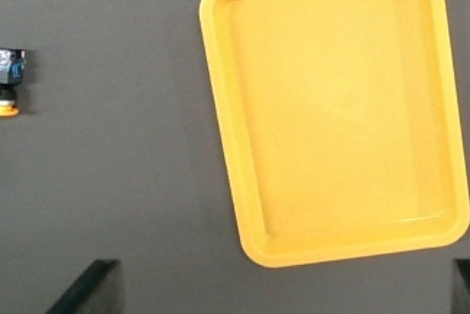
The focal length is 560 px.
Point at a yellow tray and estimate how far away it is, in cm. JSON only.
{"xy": [337, 106], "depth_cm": 65.1}
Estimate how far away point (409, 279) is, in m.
0.679
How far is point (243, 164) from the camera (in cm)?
64.9
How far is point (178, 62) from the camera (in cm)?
65.6
